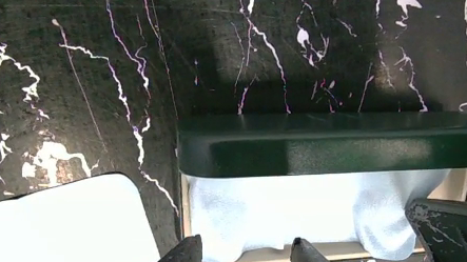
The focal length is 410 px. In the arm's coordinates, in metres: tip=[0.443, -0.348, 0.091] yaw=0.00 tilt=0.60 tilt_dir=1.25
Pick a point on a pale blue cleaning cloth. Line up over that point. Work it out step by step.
Pale blue cleaning cloth: pixel (239, 216)
Where the gripper would land: (221, 192)
Offset right in the image ~ 0.010 m
Offset up in the image ~ -0.013 m
Image right, in the arm's axes = (cos(yaw), sin(yaw)) = (cos(0.00), sin(0.00)) = (1.000, 0.000)
Image up, in the arm's axes = (-sin(yaw), cos(yaw)) = (0.000, 1.000)
Move = offset right * image right + offset up * image up = 0.010 * (1.000, 0.000) + (-0.013) * (0.000, 1.000) = (0.010, -0.013) m
Target = tip + move = (0.443, -0.348) + (0.010, -0.013) = (0.453, -0.361) m
Length of the move = sqrt(0.010**2 + (-0.013)**2) = 0.016 m
Lined up before the move (within 0.02 m)? 0.016 < 0.02, so yes
